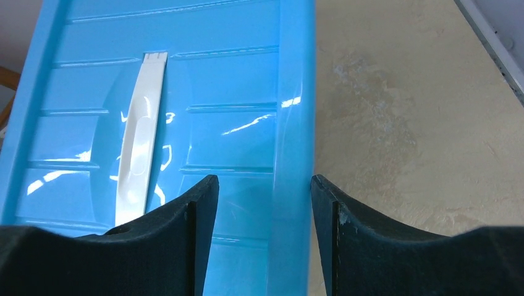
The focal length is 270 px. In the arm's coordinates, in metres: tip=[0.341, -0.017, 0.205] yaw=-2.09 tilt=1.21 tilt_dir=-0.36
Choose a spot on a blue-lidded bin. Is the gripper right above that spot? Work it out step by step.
Blue-lidded bin: pixel (235, 126)
Where the gripper would land: (273, 183)
Error right in the image: about -0.024 m
Error up in the image: about 0.038 m
Image right, in the arm's axes = (cos(yaw), sin(yaw)) = (cos(-2.09), sin(-2.09)) = (-0.496, -0.868)
Image up, in the arm's axes = (-sin(yaw), cos(yaw)) = (0.868, -0.496)
Move = error right * image right + error up * image up = -0.024 * (-0.496, -0.868) + 0.038 * (0.868, -0.496) = (0.045, 0.002) m
Goal = tip + move = (0.341, -0.017) + (0.045, 0.002) = (0.386, -0.015) m
Distance to move = sqrt(0.045^2 + 0.002^2) = 0.045 m
Lined up (within 0.02 m)? 0.045 >= 0.02, so no
